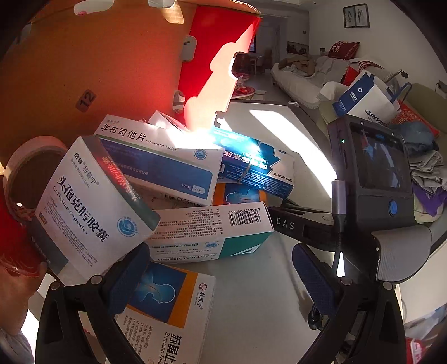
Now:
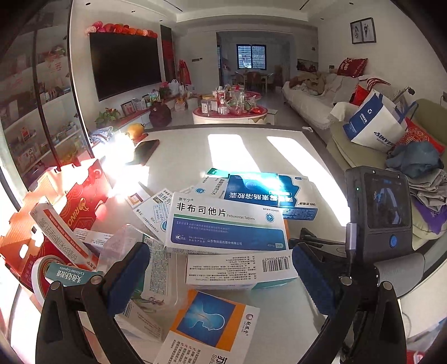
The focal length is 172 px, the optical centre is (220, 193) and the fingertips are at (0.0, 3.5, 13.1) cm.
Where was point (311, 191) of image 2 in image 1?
[292, 167]
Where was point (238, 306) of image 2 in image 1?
[189, 274]
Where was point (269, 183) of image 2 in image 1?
[246, 145]
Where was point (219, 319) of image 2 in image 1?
[169, 290]
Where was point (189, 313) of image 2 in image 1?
[140, 285]
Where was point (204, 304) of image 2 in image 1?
[154, 274]
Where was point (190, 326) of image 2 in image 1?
[140, 299]
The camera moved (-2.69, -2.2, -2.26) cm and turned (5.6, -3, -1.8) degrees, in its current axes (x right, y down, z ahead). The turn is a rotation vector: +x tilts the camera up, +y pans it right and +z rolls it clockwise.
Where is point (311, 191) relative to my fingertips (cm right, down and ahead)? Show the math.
Match in image 1: (292, 167)
Lens distortion: too large to triangulate
Depth ≈ 23.3 cm
Right of the camera ≈ 13.8 cm
Down from the camera ≈ -0.3 cm
Offset = (right, down, depth) - fingertips = (13.8, -0.3, 23.3) - (0.0, 3.5, 13.1) = (13.8, -3.8, 10.2) cm
Would closing now pinch that exact spot? no
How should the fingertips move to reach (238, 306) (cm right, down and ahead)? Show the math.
Match in image 1: (189, 274)
Lens distortion: too large to triangulate
Depth ≈ 14.7 cm
Right of the camera ≈ 1.8 cm
Down from the camera ≈ 11.5 cm
Offset = (right, down, depth) - fingertips = (1.8, 11.5, 14.7) - (0.0, 3.5, 13.1) = (1.8, 8.0, 1.6) cm
Would closing now pinch that exact spot? no
